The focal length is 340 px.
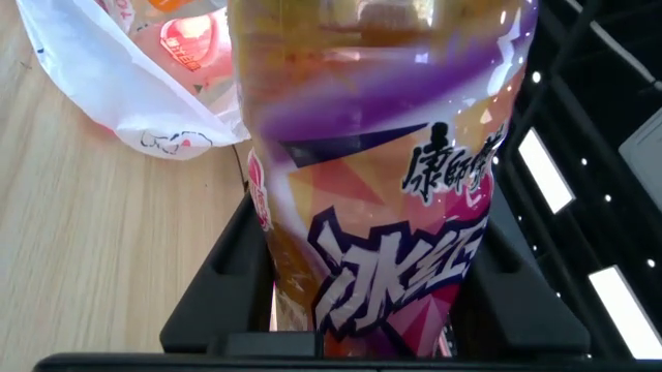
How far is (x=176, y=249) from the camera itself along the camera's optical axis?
0.28 metres

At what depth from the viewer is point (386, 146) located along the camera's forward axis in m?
0.06

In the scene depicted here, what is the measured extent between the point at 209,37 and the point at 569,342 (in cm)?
29.9

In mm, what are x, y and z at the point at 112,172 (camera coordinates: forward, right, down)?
(234, -150, -11)

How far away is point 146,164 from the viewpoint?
0.903 feet

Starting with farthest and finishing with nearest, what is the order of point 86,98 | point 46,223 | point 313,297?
1. point 86,98
2. point 46,223
3. point 313,297

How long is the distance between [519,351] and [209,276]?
67 millimetres

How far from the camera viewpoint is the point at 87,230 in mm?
200

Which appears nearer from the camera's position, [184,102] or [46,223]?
[46,223]

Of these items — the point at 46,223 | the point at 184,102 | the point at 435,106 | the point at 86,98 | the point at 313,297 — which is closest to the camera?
the point at 435,106

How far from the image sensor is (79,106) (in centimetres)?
21.0

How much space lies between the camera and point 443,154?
64mm

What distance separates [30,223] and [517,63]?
215 mm

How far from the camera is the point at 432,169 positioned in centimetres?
6.5

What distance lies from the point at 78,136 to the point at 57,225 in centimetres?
6.3

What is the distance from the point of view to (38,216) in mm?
174

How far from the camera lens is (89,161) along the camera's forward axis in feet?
0.71

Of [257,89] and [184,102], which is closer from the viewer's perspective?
[257,89]

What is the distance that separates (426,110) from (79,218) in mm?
215

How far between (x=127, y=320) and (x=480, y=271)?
21.3cm

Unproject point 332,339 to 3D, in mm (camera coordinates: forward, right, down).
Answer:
(87, 0, 38)

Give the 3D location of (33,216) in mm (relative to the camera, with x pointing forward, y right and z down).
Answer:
(172, -149, 14)

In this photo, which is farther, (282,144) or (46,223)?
(46,223)
